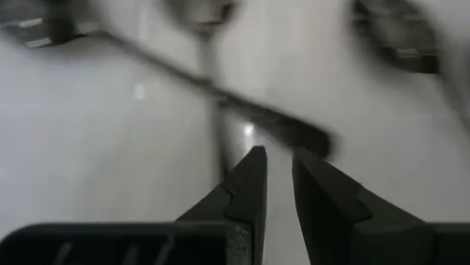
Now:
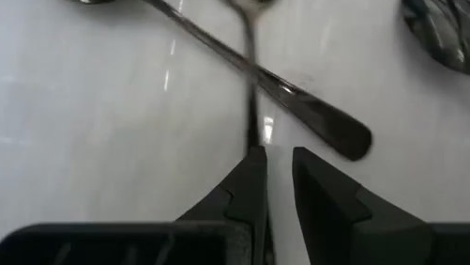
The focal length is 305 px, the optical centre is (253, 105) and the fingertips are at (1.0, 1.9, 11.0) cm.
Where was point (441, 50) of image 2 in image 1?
[389, 51]
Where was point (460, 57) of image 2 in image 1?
[407, 57]
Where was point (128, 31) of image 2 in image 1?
[86, 63]
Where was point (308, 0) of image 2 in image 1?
[259, 14]
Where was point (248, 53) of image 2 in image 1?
[209, 75]
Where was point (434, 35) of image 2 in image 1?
[381, 38]
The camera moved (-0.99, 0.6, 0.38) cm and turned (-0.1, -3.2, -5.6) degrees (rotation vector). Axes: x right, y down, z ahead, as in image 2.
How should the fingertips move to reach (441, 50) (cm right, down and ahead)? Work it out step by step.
In image 1: (389, 51)
Lens distortion: small
Corrected for the turn = (389, 51) rotated by (0.1, 3.2, 5.6) degrees = (415, 64)
Shift in x = 415 − 441 = -26 px
Pixels from centre = 415 − 253 = 162 px
Depth = (focal length × move right − pixels from centre × move ahead) / shift = (305 × (-0.99) − 162 × 0.38) / (-26) = (-301.95 − 61.56) / (-26) = -363.51 / (-26) = 14.0 cm
Right of the camera = (x − centre x) × depth / focal length = (441 − 253) × 14.0 / 305 = 8.6 cm
Down from the camera = (y − centre y) × depth / focal length = (50 − 105) × 14.0 / 305 = -2.5 cm
Offset = (right, down, depth) − fingertips = (8.6, -2.5, 14.0) − (1.0, 1.9, 11.0) = (7.6, -4.4, 3.0) cm
Would the fingertips close on that exact spot? no
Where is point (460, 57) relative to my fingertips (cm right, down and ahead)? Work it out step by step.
In image 1: (407, 57)
Lens distortion: small
Corrected for the turn = (407, 57) rotated by (0.1, 3.2, 5.6) degrees = (433, 72)
Shift in x = 433 − 460 = -27 px
Pixels from centre = 433 − 253 = 180 px
Depth = (focal length × move right − pixels from centre × move ahead) / shift = (305 × (-0.99) − 180 × 0.38) / (-27) = (-301.95 − 68.4) / (-27) = -370.35 / (-27) = 13.7 cm
Right of the camera = (x − centre x) × depth / focal length = (460 − 253) × 13.7 / 305 = 9.3 cm
Down from the camera = (y − centre y) × depth / focal length = (57 − 105) × 13.7 / 305 = -2.2 cm
Offset = (right, down, depth) − fingertips = (9.3, -2.2, 13.7) − (1.0, 1.9, 11.0) = (8.3, -4.1, 2.7) cm
Would the fingertips close on that exact spot? no
